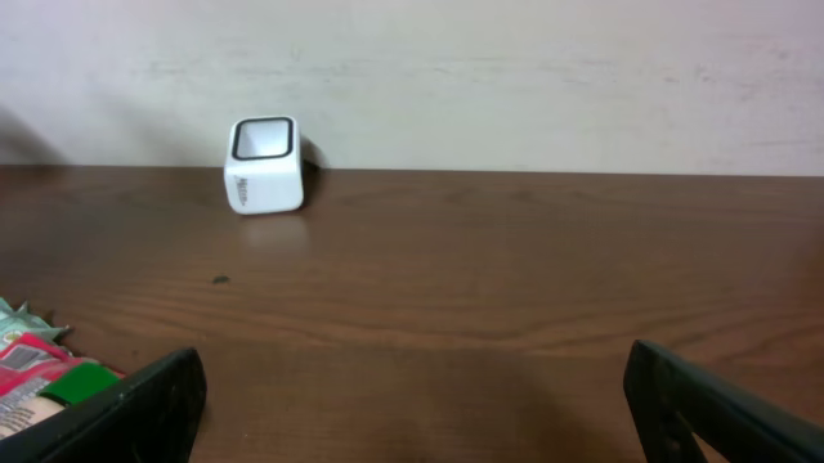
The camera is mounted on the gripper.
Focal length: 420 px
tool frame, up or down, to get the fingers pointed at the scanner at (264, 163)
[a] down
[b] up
[a]
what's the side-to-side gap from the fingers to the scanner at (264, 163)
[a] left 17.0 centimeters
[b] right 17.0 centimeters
[a]
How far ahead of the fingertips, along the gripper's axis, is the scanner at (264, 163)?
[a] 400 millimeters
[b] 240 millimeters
[a]
